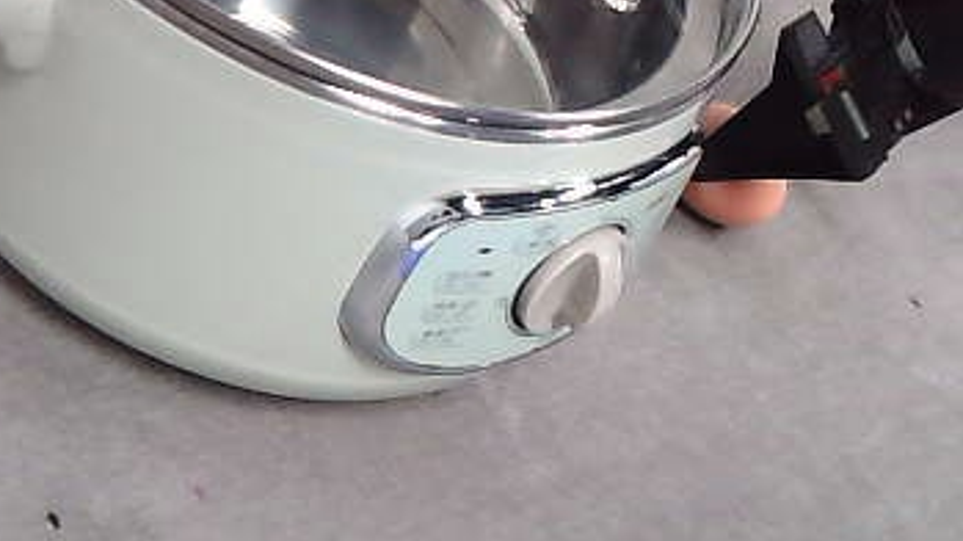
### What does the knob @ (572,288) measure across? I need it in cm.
Looks like 3.4 cm.

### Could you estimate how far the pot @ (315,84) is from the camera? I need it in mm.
Roughly 284 mm from the viewpoint.

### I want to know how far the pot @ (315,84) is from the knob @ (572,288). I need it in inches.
3.9 in or so.

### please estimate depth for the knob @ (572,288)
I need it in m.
I'd say 0.350 m.

